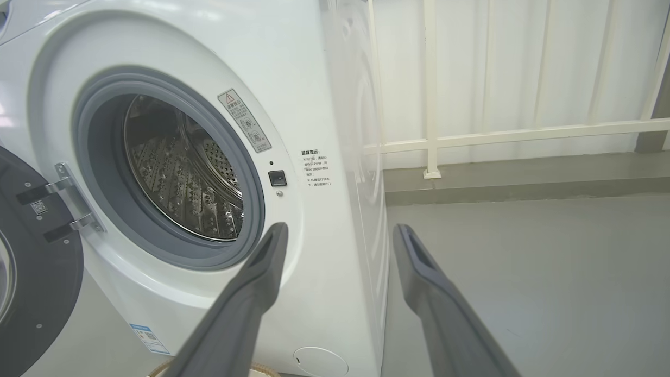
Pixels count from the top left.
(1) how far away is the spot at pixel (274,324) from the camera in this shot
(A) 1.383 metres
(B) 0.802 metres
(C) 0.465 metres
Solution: (C) 0.465 metres
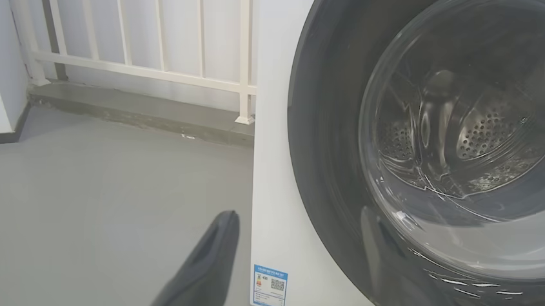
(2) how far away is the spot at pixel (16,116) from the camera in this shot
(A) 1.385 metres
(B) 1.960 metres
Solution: (A) 1.385 metres
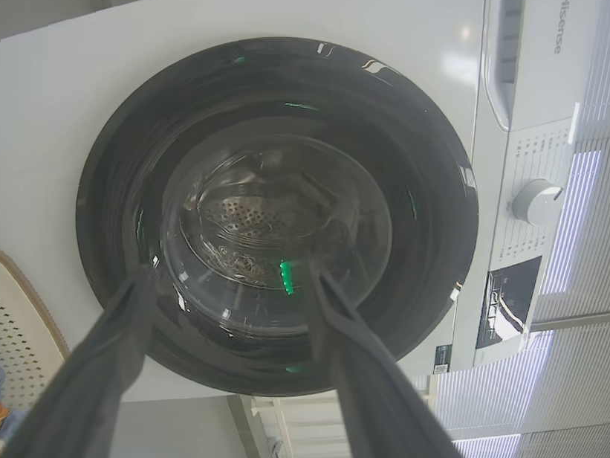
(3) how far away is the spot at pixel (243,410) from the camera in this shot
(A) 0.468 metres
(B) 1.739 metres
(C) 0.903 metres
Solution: (B) 1.739 metres
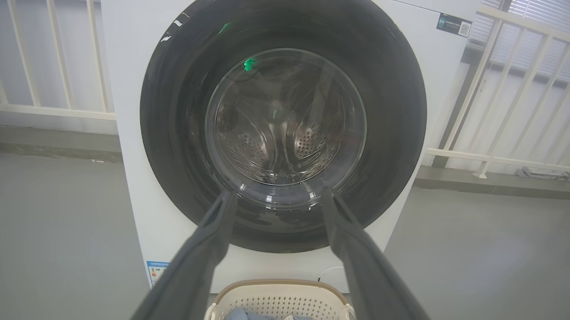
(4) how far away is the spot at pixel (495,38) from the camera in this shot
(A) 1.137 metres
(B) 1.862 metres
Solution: (A) 1.137 metres
